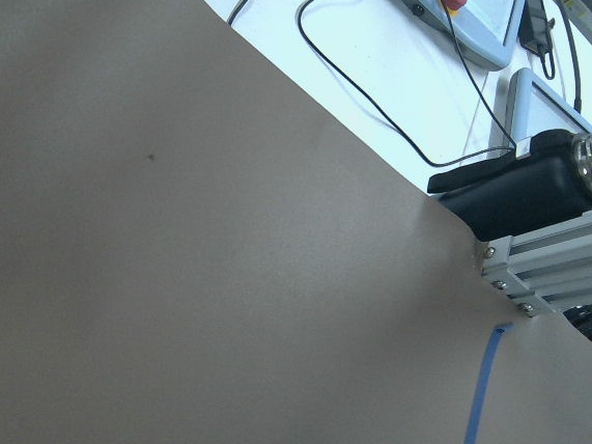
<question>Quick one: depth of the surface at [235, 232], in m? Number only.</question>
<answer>0.282</answer>
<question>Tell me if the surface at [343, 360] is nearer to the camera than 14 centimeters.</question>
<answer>no</answer>
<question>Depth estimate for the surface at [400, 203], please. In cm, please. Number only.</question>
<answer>36.2</answer>
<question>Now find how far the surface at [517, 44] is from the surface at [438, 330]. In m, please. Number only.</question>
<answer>0.593</answer>
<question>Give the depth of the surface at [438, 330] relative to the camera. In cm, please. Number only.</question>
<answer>34.3</answer>
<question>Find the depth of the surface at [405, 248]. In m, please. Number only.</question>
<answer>0.351</answer>
